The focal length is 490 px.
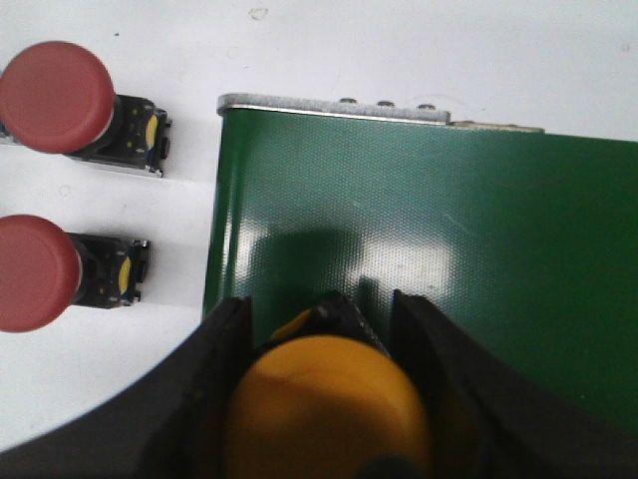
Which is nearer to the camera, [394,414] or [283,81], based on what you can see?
[394,414]

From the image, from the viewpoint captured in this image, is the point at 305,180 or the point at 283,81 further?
the point at 283,81

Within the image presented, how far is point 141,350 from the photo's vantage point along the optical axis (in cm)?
23.0

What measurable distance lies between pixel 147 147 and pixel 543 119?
7.29 inches

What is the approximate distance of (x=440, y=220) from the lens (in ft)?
0.541

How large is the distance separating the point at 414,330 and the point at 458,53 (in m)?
0.177

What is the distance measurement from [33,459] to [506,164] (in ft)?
0.499

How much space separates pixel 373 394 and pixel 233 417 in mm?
28

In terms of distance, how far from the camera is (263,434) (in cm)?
9.1

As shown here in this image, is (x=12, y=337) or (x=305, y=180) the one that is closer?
(x=305, y=180)

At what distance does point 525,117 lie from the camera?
0.789ft

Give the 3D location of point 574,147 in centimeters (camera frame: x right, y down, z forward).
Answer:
(8.6, -2.4, 16.7)

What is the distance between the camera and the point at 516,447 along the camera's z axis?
6.5 cm

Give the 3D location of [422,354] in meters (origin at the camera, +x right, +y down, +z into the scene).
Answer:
(0.022, 0.029, 0.104)

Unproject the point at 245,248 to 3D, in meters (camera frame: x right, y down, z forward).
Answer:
(-0.025, 0.011, 0.165)

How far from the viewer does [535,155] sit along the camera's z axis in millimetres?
166

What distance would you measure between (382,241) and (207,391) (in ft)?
0.300

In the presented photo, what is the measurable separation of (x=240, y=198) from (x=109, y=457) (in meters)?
0.112

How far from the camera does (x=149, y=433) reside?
65mm

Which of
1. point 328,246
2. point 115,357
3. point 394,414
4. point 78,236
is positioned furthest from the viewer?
point 115,357

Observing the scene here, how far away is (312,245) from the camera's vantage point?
0.164 meters

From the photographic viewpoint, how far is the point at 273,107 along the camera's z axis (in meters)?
0.167

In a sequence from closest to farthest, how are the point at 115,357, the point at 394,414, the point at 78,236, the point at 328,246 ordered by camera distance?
the point at 394,414, the point at 328,246, the point at 78,236, the point at 115,357
